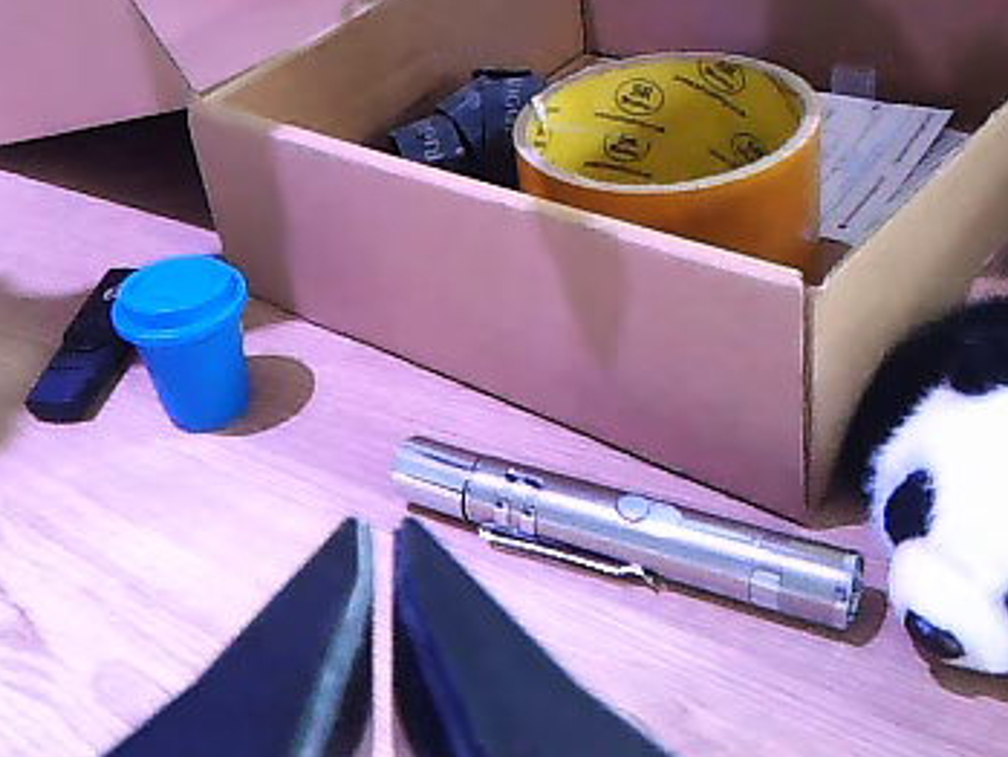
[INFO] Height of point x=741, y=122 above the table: 3.3 cm
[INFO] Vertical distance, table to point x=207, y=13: 0.0 cm
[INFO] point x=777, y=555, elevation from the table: 1.5 cm
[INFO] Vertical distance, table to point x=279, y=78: 6.2 cm
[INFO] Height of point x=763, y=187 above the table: 4.5 cm
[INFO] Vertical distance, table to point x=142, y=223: 0.0 cm
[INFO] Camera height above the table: 22.9 cm
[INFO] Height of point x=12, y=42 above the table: 6.7 cm
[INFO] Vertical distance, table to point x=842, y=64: 1.5 cm
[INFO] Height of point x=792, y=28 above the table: 2.6 cm
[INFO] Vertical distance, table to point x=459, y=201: 6.5 cm
